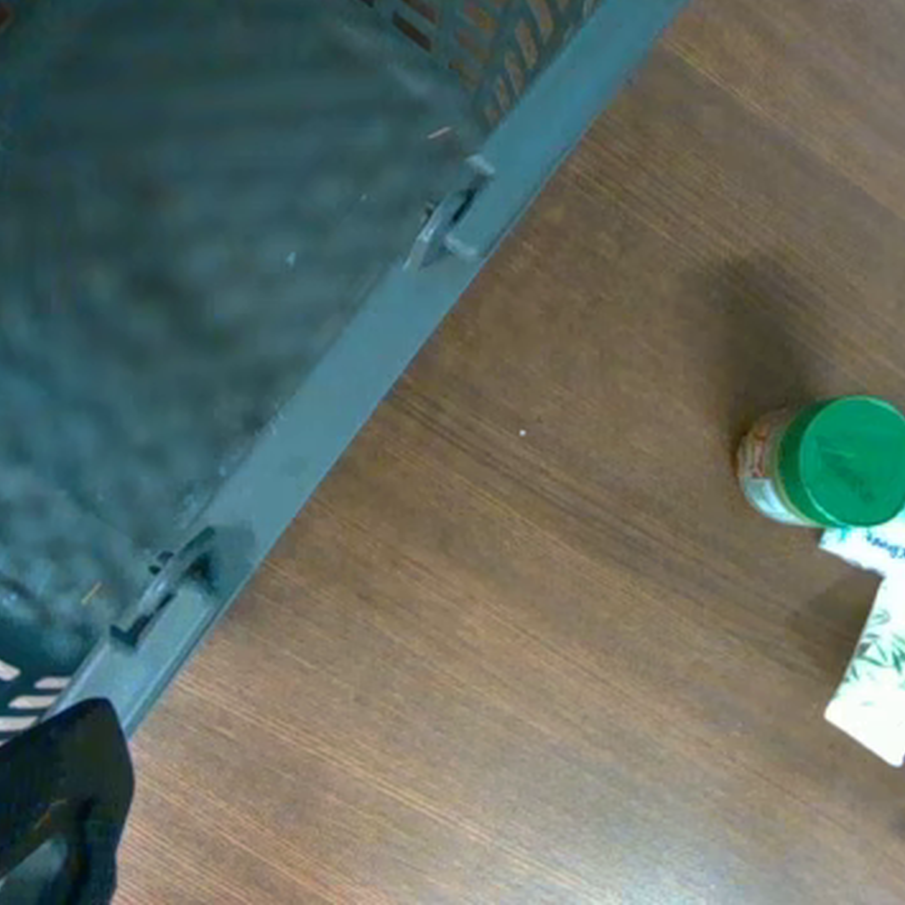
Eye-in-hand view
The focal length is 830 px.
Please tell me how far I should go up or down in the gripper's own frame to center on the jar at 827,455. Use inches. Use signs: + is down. 4.3
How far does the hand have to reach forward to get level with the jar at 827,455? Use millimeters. 292
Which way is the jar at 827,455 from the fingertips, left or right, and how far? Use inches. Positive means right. 5.5
